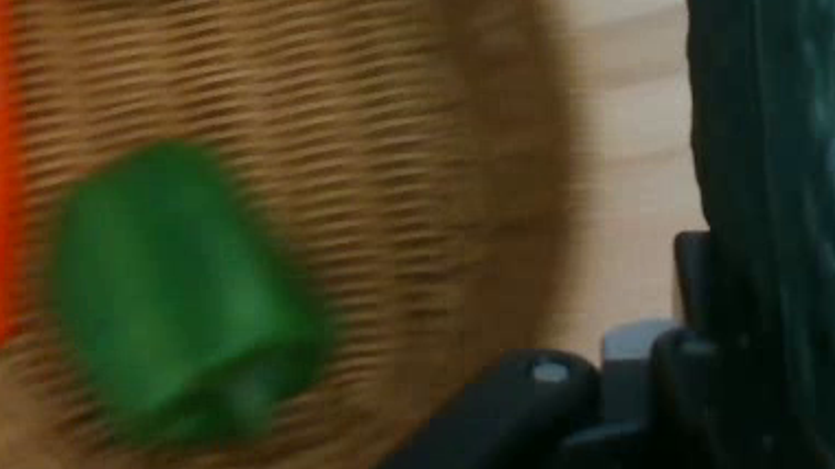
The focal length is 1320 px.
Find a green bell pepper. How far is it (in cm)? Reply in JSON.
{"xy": [193, 325], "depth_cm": 37.4}
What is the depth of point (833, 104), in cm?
14.8
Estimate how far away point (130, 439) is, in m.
0.416
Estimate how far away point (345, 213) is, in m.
0.429
